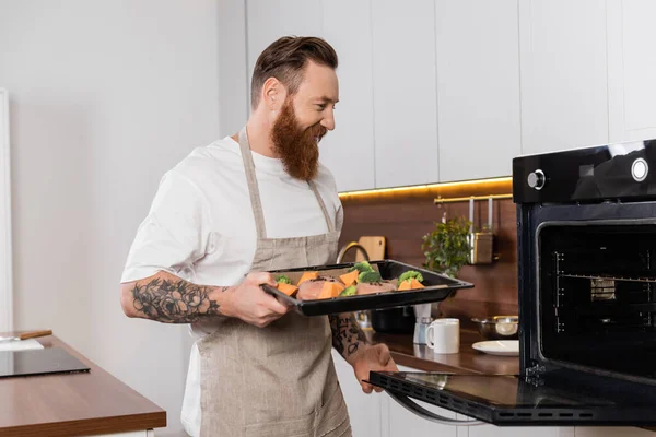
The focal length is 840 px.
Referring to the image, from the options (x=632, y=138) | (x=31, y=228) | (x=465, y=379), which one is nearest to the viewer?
(x=465, y=379)

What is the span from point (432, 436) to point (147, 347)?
9.07 ft

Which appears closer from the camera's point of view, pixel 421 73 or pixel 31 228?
pixel 421 73

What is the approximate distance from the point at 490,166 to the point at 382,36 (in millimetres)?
881

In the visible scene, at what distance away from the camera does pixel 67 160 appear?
191 inches

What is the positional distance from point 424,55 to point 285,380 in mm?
1670

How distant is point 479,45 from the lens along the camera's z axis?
9.37 ft

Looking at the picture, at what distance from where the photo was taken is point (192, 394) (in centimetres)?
189

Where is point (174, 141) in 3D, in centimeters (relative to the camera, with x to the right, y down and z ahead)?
(-93, -47, 511)

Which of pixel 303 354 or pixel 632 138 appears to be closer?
pixel 303 354

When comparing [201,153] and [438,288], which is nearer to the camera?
[438,288]

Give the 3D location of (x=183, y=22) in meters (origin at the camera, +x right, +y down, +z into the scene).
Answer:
(-0.89, -1.20, 5.16)

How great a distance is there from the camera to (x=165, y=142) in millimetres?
5082

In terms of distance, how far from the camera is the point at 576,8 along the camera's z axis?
2428 mm

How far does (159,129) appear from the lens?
507 cm

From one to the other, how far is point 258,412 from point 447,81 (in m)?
1.61

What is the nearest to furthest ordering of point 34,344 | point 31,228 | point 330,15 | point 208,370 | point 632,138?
point 208,370 < point 632,138 < point 34,344 < point 330,15 < point 31,228

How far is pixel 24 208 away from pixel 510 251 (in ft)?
9.48

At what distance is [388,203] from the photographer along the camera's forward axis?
392 centimetres

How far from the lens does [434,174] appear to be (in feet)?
10.2

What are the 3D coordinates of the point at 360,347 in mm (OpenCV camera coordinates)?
(78, 315, 2049)

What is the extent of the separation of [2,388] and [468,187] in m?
1.92

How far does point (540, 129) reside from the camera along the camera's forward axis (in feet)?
8.52
